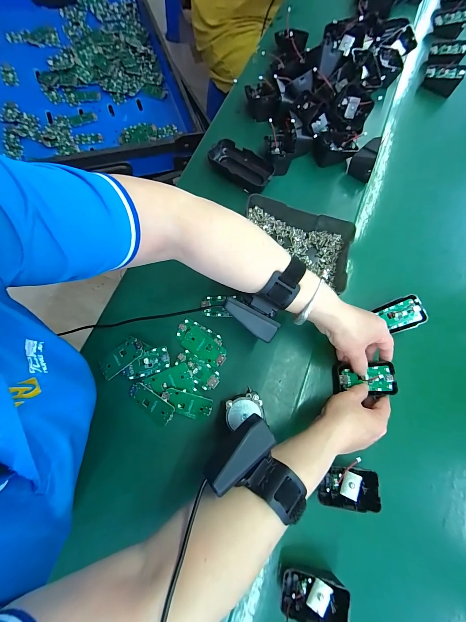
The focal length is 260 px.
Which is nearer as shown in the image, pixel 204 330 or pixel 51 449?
pixel 51 449

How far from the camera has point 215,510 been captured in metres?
0.22

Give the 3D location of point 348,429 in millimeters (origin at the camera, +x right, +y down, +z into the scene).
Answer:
(120, 123, 266)

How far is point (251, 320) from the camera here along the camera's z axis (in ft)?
1.01

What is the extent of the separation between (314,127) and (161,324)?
42.2 cm

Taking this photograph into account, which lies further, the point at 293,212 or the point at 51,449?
the point at 293,212

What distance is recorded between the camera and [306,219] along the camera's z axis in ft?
1.32

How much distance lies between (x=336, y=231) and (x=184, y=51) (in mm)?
1734

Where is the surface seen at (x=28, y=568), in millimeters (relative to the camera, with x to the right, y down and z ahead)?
(-148, 186, 192)

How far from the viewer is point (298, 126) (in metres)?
0.44

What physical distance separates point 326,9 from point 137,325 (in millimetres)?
831

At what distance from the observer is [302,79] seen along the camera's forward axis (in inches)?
17.90

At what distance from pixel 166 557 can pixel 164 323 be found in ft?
0.82

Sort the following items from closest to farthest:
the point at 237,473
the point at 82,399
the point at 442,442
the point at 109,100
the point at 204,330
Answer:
1. the point at 237,473
2. the point at 82,399
3. the point at 204,330
4. the point at 442,442
5. the point at 109,100

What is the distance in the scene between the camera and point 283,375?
0.36 m

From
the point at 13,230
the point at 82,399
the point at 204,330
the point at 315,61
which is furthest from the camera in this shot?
the point at 315,61

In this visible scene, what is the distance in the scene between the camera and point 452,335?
0.69 m

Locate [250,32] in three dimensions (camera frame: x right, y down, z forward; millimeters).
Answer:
(53, -812, 796)

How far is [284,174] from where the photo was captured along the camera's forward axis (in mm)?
463

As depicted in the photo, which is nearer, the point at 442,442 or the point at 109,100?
the point at 442,442

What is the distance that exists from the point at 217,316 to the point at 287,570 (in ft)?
1.01

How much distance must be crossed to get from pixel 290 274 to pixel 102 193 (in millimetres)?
184

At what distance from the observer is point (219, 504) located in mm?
224
